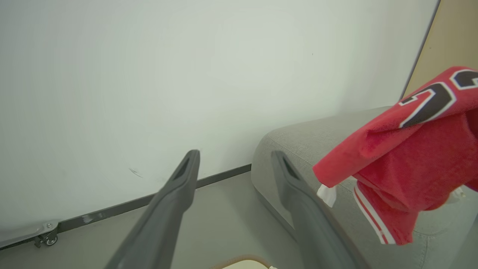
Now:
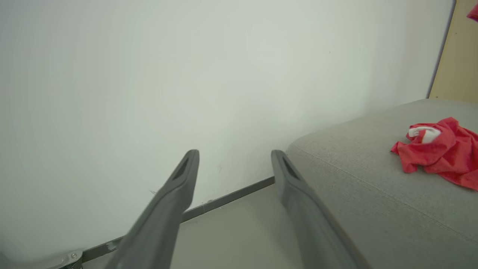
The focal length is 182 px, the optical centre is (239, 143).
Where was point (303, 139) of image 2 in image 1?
[276, 131]
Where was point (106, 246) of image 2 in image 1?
[81, 218]
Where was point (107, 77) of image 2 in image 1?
[93, 54]
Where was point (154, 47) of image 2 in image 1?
[142, 29]
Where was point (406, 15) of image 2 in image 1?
[386, 26]
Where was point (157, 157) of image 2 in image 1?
[138, 136]
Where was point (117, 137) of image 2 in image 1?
[99, 114]
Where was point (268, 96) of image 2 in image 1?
[250, 88]
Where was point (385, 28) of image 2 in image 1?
[364, 36]
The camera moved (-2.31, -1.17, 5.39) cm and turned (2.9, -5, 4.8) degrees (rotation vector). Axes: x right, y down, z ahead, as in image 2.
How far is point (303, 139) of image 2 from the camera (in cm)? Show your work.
Match in image 1: (276, 131)
Lens distortion: small
Without the rotation = (276, 131) rotated by (-2.9, 5, -4.8) degrees = (292, 136)
Shift in x = 292 - 303 = -11 px
Pixels from centre = 292 - 239 = 53 px
Depth = (focal length · move right - pixels from centre · move ahead) / shift = (182 · (-2.31) - 53 · 5.39) / (-11) = (-420.42 - 285.67) / (-11) = -706.09 / (-11) = 64.2 cm
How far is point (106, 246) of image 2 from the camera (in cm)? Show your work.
Match in image 1: (81, 218)
Lens distortion: too large to triangulate
Depth ≈ 66.8 cm
